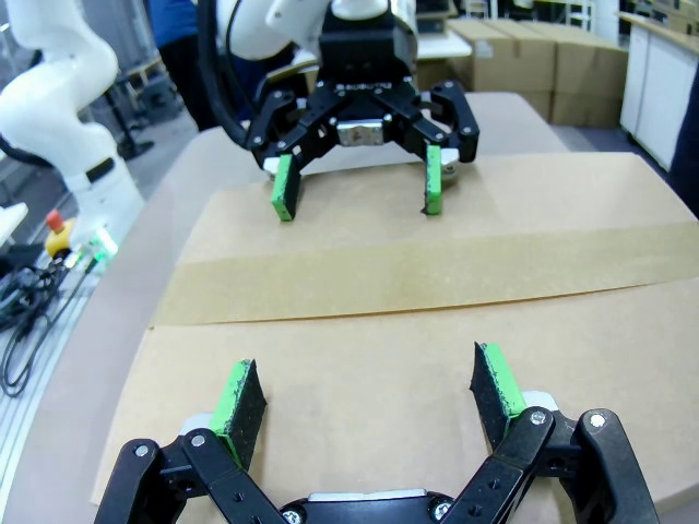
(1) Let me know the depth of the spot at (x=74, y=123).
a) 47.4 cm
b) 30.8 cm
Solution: a
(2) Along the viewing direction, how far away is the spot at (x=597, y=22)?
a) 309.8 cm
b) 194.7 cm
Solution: a
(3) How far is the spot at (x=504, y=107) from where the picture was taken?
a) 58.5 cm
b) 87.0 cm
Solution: a
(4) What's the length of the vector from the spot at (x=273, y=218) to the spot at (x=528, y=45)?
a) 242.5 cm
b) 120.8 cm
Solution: a
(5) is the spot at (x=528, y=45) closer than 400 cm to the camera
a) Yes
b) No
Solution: a
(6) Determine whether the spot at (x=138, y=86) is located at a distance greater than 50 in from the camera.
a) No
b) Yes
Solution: b
